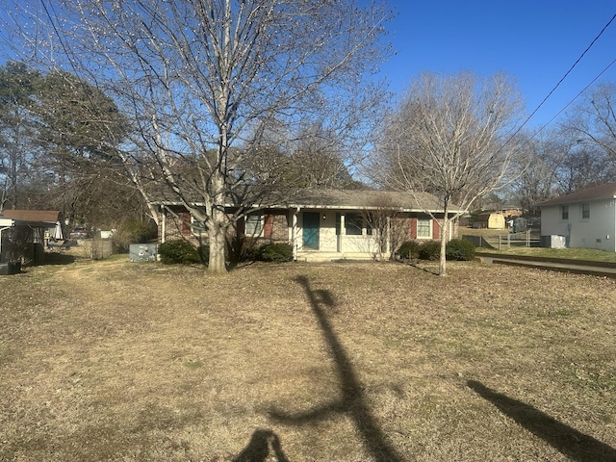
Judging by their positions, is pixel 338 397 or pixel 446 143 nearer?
pixel 338 397

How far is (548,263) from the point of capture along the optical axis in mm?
18125

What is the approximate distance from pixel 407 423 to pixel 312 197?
16282 millimetres

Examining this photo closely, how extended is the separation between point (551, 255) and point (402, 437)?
22099 mm

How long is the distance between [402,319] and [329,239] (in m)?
13.1

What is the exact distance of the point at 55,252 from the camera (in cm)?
2484

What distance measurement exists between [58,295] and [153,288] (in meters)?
2.11

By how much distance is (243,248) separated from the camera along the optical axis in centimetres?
1805

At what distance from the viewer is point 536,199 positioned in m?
47.0

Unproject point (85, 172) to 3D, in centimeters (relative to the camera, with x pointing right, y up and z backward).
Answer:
(-741, 194, -1489)

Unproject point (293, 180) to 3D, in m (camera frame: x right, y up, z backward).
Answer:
(-0.48, 1.62, -14.35)

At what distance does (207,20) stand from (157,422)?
402 inches

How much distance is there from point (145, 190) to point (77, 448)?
13.9m

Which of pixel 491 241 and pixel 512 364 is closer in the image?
pixel 512 364

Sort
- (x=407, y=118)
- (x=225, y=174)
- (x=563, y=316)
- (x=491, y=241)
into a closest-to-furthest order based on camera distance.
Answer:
(x=563, y=316) < (x=225, y=174) < (x=407, y=118) < (x=491, y=241)

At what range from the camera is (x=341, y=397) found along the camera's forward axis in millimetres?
4383

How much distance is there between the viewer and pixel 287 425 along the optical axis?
12.4ft

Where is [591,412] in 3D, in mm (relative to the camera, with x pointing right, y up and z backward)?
(2553, -1634, -4035)

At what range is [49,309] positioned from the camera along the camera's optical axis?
8.79 meters

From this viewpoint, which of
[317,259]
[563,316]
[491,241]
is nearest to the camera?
[563,316]

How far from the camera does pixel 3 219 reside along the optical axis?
1545 centimetres

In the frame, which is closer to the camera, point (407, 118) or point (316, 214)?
point (407, 118)

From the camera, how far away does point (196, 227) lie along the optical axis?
17500 millimetres
